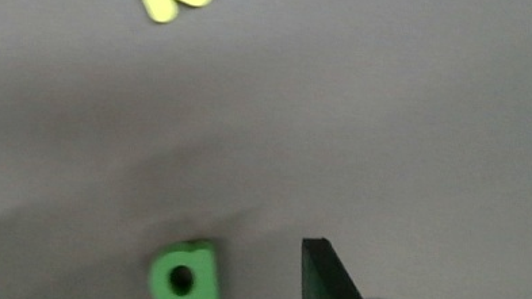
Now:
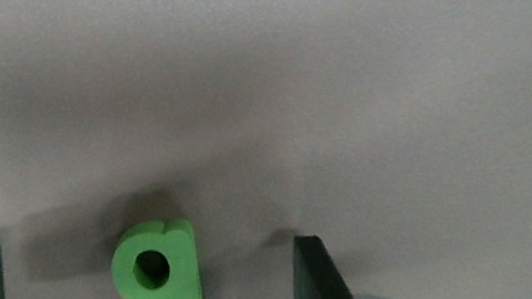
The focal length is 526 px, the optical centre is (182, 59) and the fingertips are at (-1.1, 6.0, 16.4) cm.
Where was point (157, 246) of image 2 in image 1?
[185, 262]
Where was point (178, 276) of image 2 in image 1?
[201, 284]
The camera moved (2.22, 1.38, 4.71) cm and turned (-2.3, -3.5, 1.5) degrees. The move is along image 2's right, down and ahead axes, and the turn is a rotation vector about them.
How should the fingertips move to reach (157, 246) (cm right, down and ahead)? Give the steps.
Match in image 1: (185, 262)
Lens distortion: small
Without the rotation = (185, 262) rotated by (2.3, 3.5, -1.5) degrees = (222, 238)
Disparity in x = 222 - 157 = 65 px
Pixels from centre = 222 - 182 = 40 px
Depth = (focal length * move right - pixels from centre * move ahead) / disparity = (526 * 2.22 - 40 * 4.71) / 65 = (1167.72 - 188.4) / 65 = 979.32 / 65 = 15.1 cm
Right of the camera = (x - centre x) * depth / focal length = (157 - 182) * 15.1 / 526 = -0.7 cm
Down from the camera = (y - centre y) * depth / focal length = (246 - 59) * 15.1 / 526 = 5.4 cm
Offset = (right, down, depth) - fingertips = (-0.7, 5.4, 15.1) - (-1.1, 6.0, 16.4) = (0.4, -0.6, -1.3) cm
Between the fingers? yes
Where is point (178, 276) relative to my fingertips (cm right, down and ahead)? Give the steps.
Match in image 1: (201, 284)
Lens distortion: small
Without the rotation = (201, 284) rotated by (2.3, 3.5, -1.5) degrees = (238, 259)
Disparity in x = 238 - 178 = 60 px
Pixels from centre = 238 - 182 = 56 px
Depth = (focal length * move right - pixels from centre * move ahead) / disparity = (526 * 2.22 - 56 * 4.71) / 60 = (1167.72 - 263.76) / 60 = 903.96 / 60 = 15.1 cm
Right of the camera = (x - centre x) * depth / focal length = (178 - 182) * 15.1 / 526 = -0.1 cm
Down from the camera = (y - centre y) * depth / focal length = (276 - 59) * 15.1 / 526 = 6.2 cm
Offset = (right, down, depth) - fingertips = (-0.1, 6.2, 15.1) - (-1.1, 6.0, 16.4) = (1.0, 0.2, -1.3) cm
Between the fingers? yes
